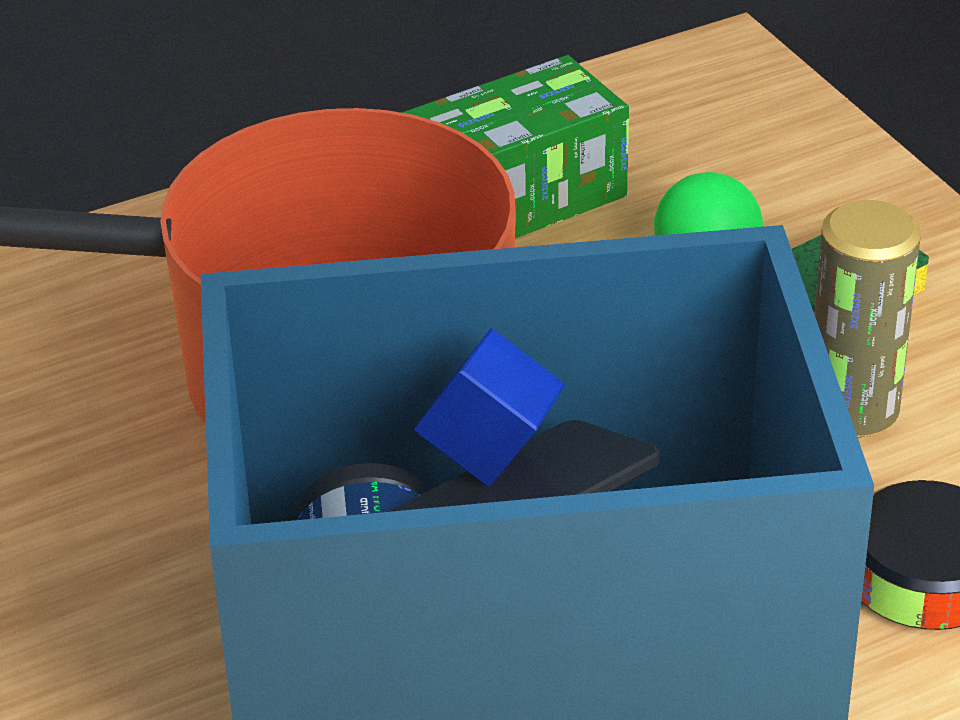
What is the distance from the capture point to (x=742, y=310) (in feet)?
4.12

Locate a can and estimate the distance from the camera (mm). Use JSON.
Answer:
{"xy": [868, 306], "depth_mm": 1301}

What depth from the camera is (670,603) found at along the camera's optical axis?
1.12 m

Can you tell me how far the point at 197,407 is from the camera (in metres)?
1.39

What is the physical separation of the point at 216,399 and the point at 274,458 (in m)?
0.15

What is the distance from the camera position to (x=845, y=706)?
1.18 metres

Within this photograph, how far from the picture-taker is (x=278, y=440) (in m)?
1.28

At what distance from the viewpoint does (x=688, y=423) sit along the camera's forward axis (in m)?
1.30

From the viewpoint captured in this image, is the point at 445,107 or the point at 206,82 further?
the point at 206,82

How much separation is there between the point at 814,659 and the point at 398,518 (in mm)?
225

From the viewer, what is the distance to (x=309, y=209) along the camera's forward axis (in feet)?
4.82

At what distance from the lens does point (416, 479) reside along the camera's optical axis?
1248 millimetres

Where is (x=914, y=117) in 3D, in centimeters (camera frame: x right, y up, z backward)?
(52.0, 29.0, -287.1)

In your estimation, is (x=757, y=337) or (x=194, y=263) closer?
(x=757, y=337)

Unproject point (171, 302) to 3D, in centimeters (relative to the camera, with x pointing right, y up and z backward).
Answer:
(-19.0, 3.5, -147.6)

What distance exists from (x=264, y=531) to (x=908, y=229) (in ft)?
1.39

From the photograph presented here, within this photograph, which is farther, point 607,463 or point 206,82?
point 206,82

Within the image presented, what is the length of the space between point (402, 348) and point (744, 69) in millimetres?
511
